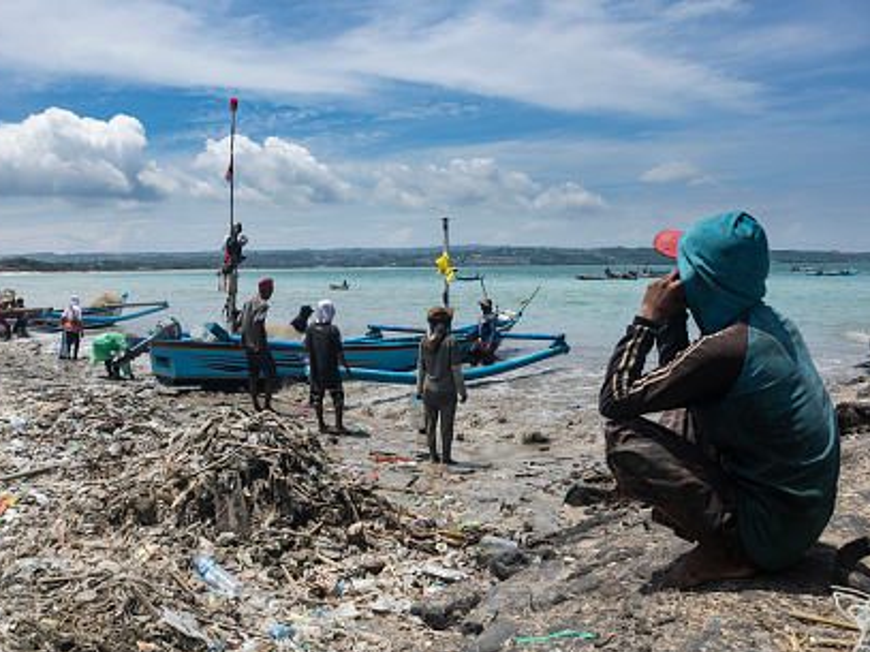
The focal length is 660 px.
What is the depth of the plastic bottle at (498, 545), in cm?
561.7
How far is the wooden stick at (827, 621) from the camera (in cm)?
269.9
